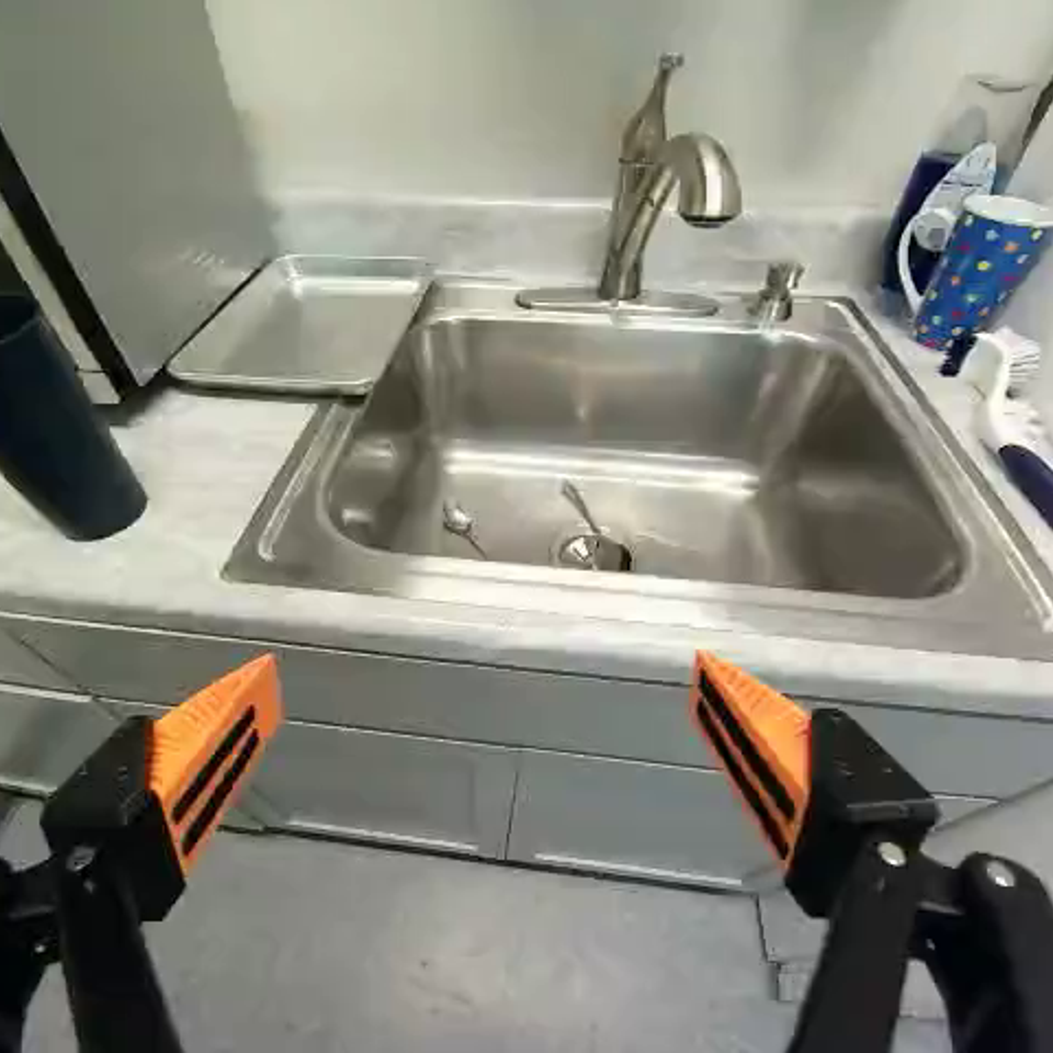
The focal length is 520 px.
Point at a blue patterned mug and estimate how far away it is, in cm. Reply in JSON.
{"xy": [999, 240], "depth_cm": 50.4}
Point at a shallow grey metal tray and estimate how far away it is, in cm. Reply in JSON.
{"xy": [316, 323], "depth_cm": 65.8}
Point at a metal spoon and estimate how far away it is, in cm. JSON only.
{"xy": [457, 521], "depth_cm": 71.4}
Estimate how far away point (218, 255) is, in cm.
61.9
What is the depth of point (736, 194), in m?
0.416
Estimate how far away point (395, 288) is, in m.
0.716
